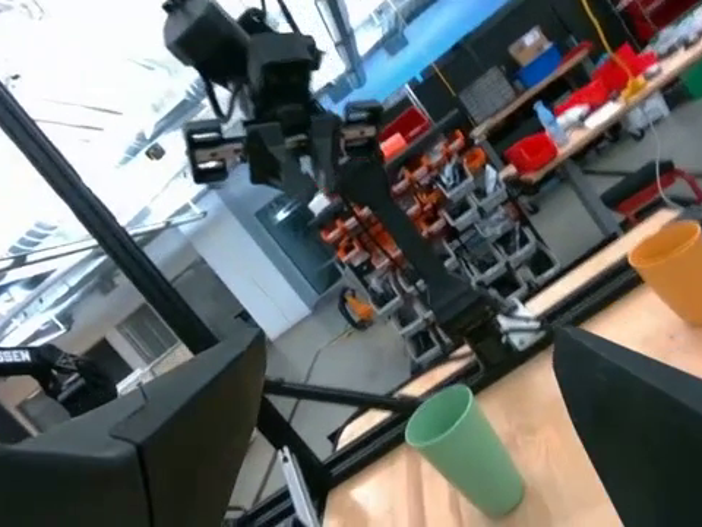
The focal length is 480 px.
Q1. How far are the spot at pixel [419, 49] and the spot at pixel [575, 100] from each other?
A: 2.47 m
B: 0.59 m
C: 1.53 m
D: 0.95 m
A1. A

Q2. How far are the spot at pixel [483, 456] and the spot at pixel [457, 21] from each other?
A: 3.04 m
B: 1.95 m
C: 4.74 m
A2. C

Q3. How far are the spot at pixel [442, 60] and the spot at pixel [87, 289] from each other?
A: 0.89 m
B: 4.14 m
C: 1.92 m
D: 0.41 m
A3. B

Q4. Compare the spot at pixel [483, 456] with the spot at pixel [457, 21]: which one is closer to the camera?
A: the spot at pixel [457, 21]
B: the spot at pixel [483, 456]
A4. B

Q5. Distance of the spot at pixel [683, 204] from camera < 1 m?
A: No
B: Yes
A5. A

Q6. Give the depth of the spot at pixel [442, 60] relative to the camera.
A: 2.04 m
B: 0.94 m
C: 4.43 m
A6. C

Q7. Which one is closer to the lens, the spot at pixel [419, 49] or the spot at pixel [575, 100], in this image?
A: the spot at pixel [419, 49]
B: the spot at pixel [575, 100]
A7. B

